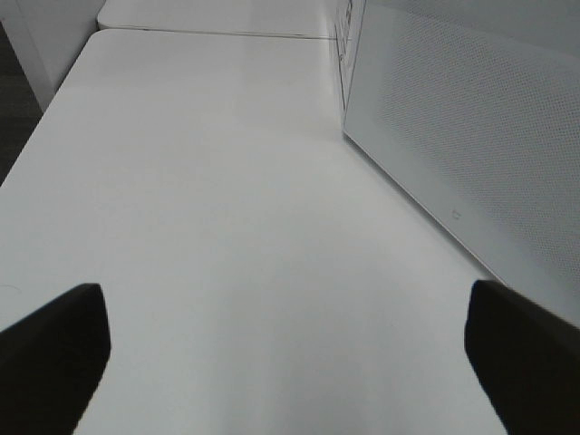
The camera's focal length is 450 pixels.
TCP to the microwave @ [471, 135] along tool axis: 26.0 cm
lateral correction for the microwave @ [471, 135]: right
